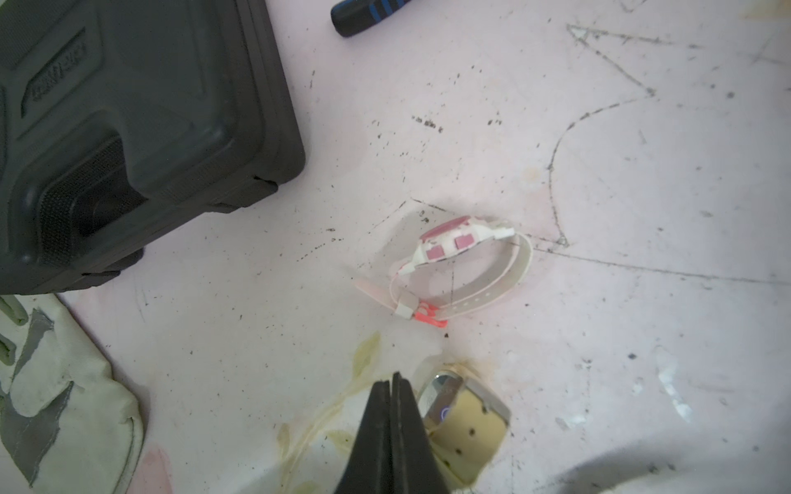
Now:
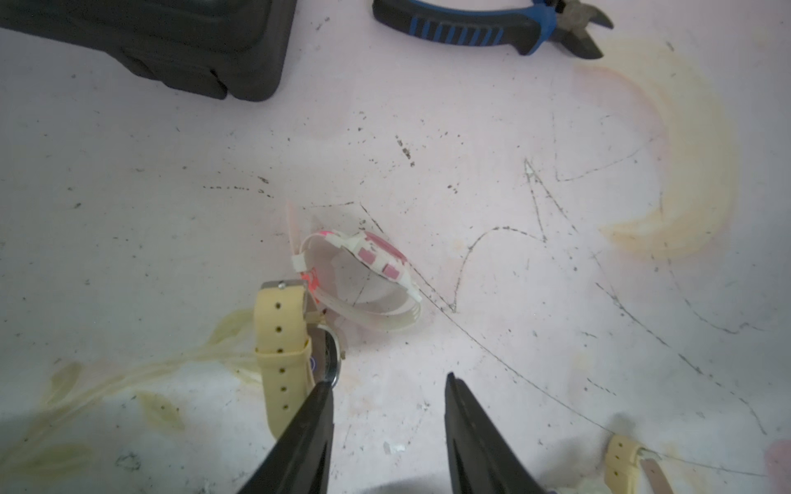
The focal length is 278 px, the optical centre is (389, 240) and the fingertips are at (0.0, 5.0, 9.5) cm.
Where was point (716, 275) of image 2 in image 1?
out of view
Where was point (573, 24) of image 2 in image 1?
out of view
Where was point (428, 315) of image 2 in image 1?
[537, 264]
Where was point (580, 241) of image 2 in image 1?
[716, 55]
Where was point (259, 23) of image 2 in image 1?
[258, 121]
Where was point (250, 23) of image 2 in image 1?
[251, 127]
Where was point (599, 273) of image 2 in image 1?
[781, 71]
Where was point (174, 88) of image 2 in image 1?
[249, 205]
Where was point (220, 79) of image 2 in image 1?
[264, 179]
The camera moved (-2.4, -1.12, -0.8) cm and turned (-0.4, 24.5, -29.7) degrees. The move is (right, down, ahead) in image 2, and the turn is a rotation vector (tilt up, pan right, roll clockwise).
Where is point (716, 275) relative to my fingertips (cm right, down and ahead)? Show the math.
Same point in image 1: out of view, so can't triangulate
Estimated depth ≈ 19.0 cm
Right of the camera = (x − centre x) × depth / focal length = (716 − 389) × 19.0 / 278 = 22.3 cm
Down from the camera = (y − centre y) × depth / focal length = (275 − 240) × 19.0 / 278 = 2.4 cm
Offset = (right, down, depth) − fingertips = (22.3, 2.4, 19.0) − (0.0, 5.0, 9.5) = (22.3, -2.6, 9.5) cm
Is that point where the fingertips would close? no
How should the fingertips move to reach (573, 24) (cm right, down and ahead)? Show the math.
Same point in image 1: out of view, so can't triangulate
Estimated depth ≈ 17.2 cm
Right of the camera ≈ 11.5 cm
Down from the camera ≈ -12.6 cm
Offset = (right, down, depth) − fingertips = (11.5, -12.6, 17.2) − (0.0, 5.0, 9.5) = (11.5, -17.6, 7.7) cm
Is that point where the fingertips would close? no
